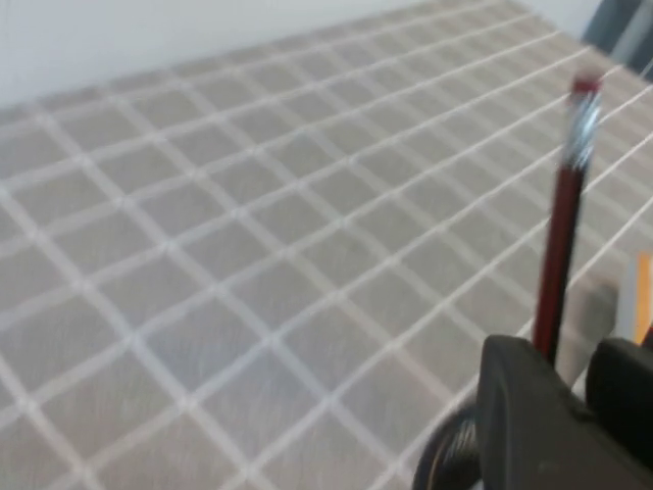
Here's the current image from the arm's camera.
Q1. What's the distance to the point at <299, 387> from the camera position, in centimeters? Tell me briefly.
A1. The point at <299, 387> sits about 30.1 cm away.

Q2. What's the distance to the point at <486, 271> from the camera position, in centimeters? Tell me briefly.
A2. The point at <486, 271> sits about 39.6 cm away.

Q3. What's the distance to the point at <364, 325> from the camera position, in centimeters? Tell me briefly.
A3. The point at <364, 325> sits about 34.1 cm away.

Q4. What's the distance to the point at <369, 127> from the camera position, in centimeters? Tell me briefly.
A4. The point at <369, 127> sits about 49.8 cm away.

Q5. What's the distance to the point at <208, 98> from the camera position, in centimeters? Tell me briefly.
A5. The point at <208, 98> sits about 47.6 cm away.

Q6. What's the distance to the point at <277, 261> from the camera position, in centimeters? Tell me briefly.
A6. The point at <277, 261> sits about 36.3 cm away.

Q7. If I'm looking through this camera, how far away is the point at <382, 462>, in centimeters? Tell me briefly.
A7. The depth is 28.0 cm.

